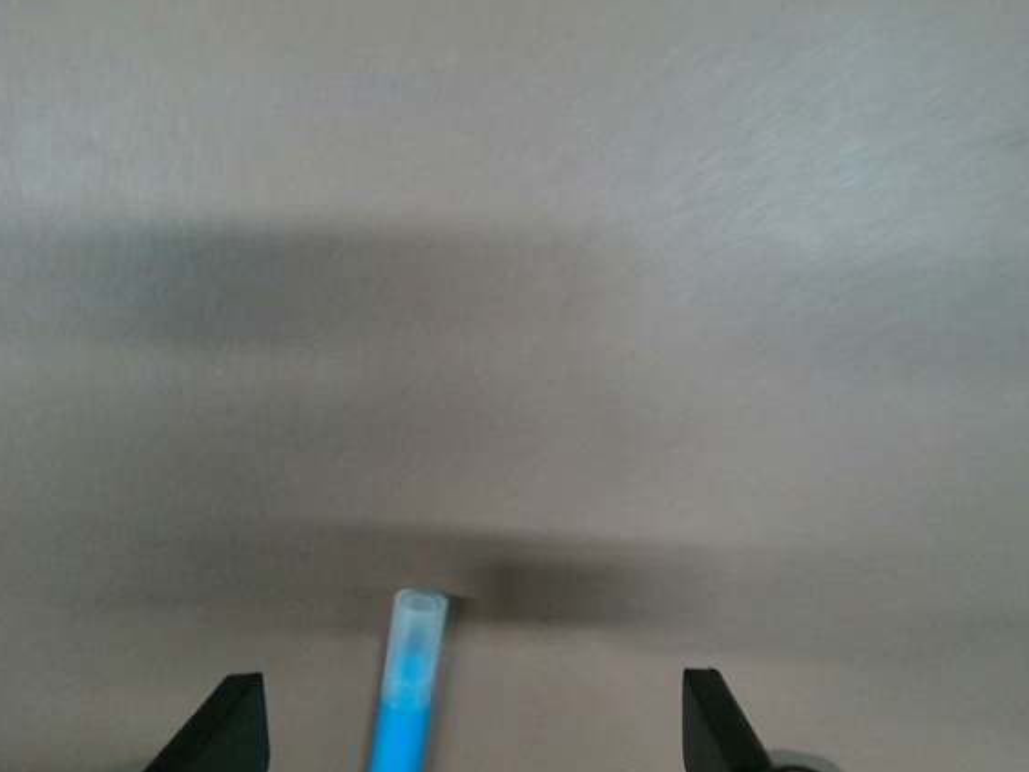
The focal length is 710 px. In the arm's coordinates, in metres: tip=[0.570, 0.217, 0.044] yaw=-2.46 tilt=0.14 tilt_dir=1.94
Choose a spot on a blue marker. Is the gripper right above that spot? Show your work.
Blue marker: at (418, 610)
Spot straight below the gripper: (490, 588)
Gap right in the picture ≈ -0.021 m
Gap up in the picture ≈ -0.006 m
Picture right, in the arm's axes = (cos(yaw), sin(yaw)) = (cos(-2.46), sin(-2.46)) = (-0.777, -0.630)
Picture up, in the arm's axes = (-sin(yaw), cos(yaw)) = (0.630, -0.777)
Move = gap right * picture right + gap up * picture up = -0.021 * (-0.777, -0.630) + (-0.006) * (0.630, -0.777) = (0.013, 0.018) m
Target = tip + move = (0.570, 0.217) + (0.013, 0.018) = (0.583, 0.235) m
Length of the move = sqrt(0.013^2 + 0.018^2) = 0.022 m
Lined up (within 0.02 m)? 0.022 >= 0.02, so no
